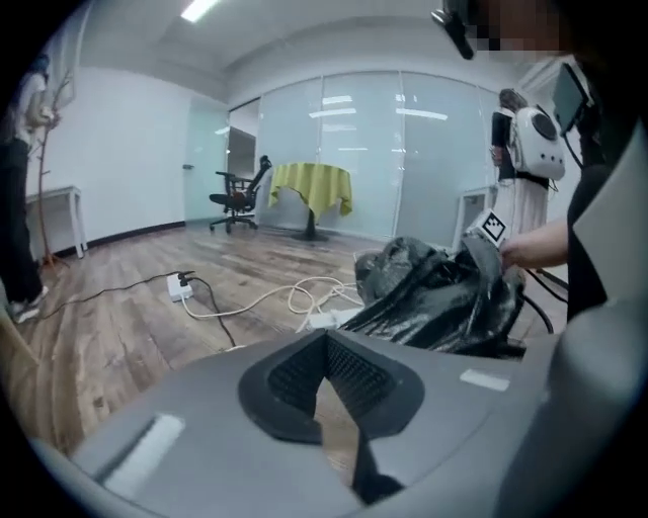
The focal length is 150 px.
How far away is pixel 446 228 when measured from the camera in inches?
64.10

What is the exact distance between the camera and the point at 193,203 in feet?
7.09

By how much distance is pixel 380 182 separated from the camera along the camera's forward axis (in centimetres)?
178.4

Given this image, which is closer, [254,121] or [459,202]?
[459,202]

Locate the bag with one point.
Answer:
[436, 289]

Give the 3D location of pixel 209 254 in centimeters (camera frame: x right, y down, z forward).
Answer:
(-84.8, -1.5, 99.1)

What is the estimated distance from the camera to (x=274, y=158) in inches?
85.26

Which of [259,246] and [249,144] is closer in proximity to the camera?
[259,246]

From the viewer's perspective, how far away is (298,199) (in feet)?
7.33

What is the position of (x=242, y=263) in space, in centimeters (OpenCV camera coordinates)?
(-50.2, 4.4, 89.4)

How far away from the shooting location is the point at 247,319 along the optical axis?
1.476 ft

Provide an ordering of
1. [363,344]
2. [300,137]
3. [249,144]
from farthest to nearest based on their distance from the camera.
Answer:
[249,144]
[300,137]
[363,344]

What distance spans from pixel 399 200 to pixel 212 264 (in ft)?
6.71

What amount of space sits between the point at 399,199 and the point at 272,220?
6.408 feet

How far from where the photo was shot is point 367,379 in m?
0.07

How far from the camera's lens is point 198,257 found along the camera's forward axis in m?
0.92

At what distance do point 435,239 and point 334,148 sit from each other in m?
1.81

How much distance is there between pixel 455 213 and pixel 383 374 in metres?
2.28
